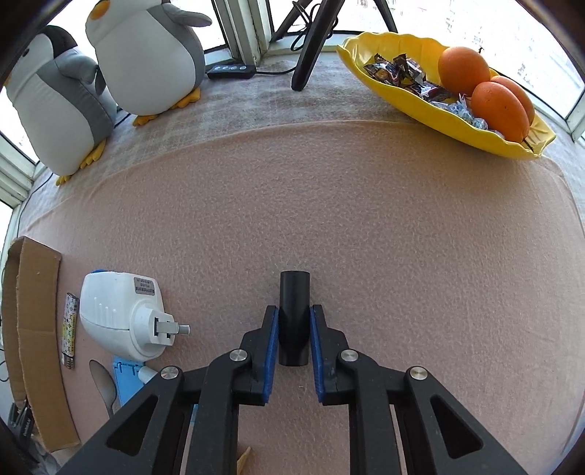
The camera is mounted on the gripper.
From this vantage point, how far off is the surface at (410, 329)?
1: 44.8cm 2: 11.9cm 3: 23.1cm 4: 86.9cm
-> 2
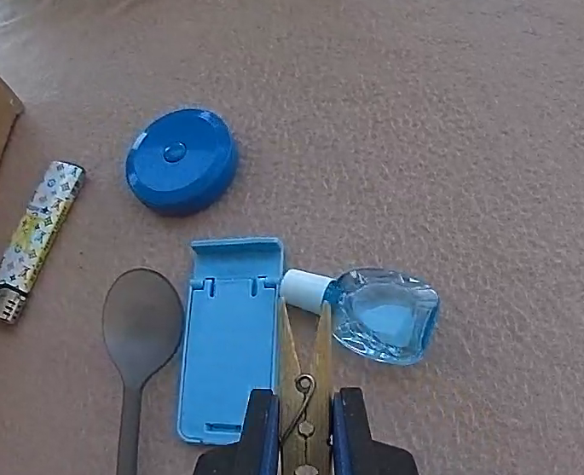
From this vantage point, how far off is the surface at (102, 153)?
1: 17.2cm 2: 12.0cm 3: 24.7cm
-> 3
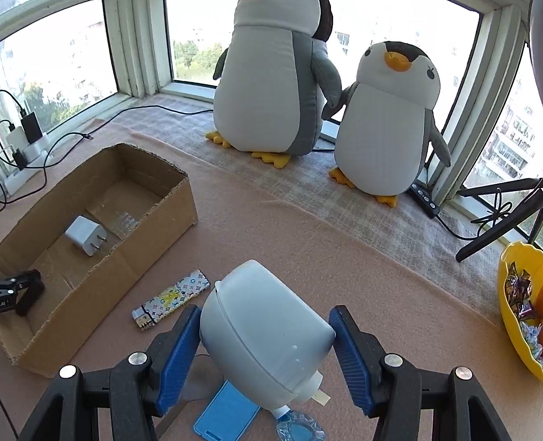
From this vantage point, how far off is the surface at (425, 126)?
1: 7.7cm 2: 13.7cm 3: 24.4cm 4: 4.3cm
-> 3
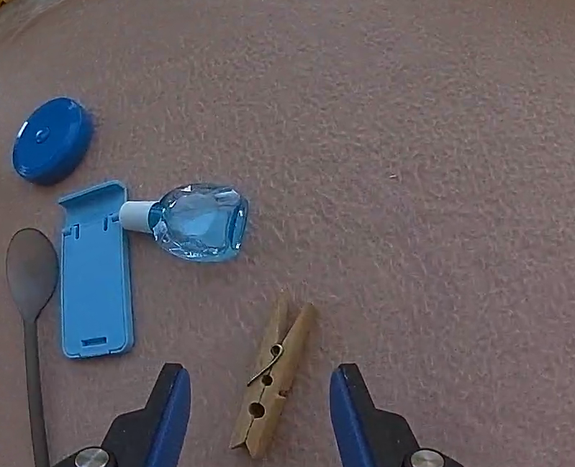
From this vantage point, how far off is the surface at (546, 123)?
1: 34.1cm 2: 23.5cm 3: 16.2cm 4: 11.2cm
-> 3
